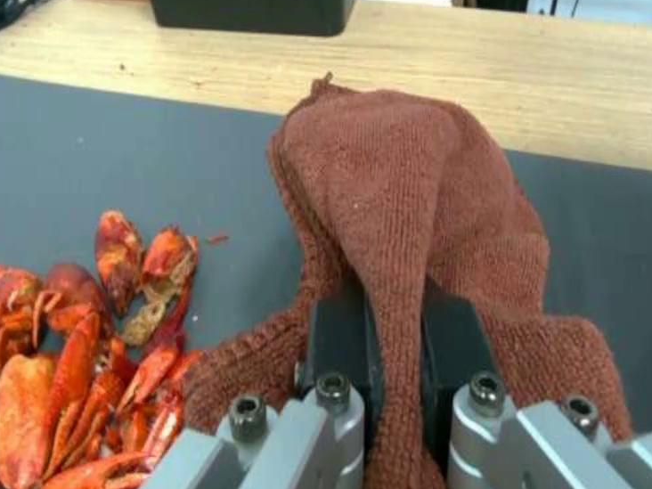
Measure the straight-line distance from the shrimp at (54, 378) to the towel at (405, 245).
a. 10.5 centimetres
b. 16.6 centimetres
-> b
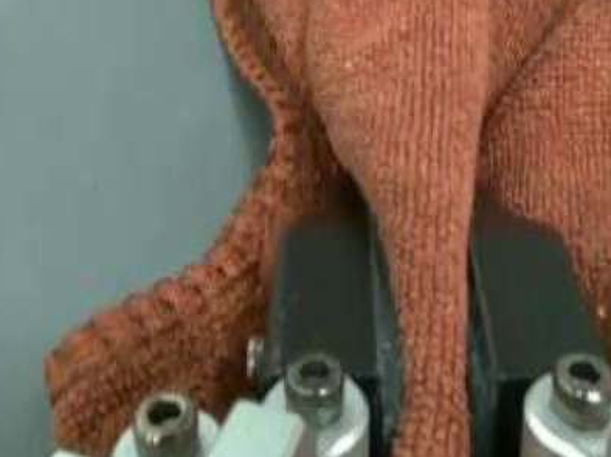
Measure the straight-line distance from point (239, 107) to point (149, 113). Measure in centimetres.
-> 1.6 centimetres
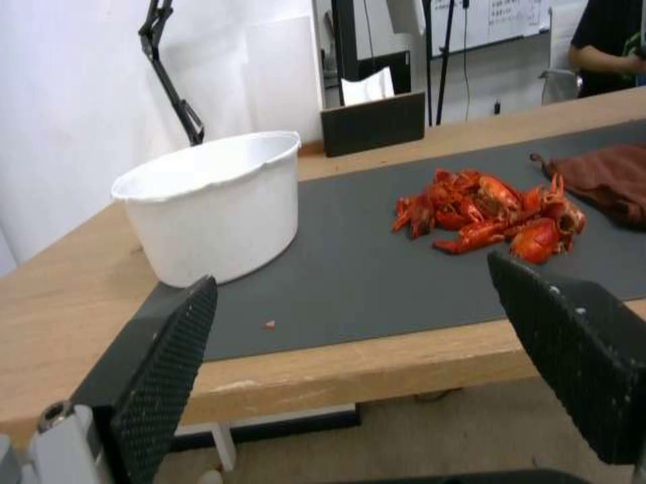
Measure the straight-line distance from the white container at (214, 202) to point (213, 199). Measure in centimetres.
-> 0.2 centimetres
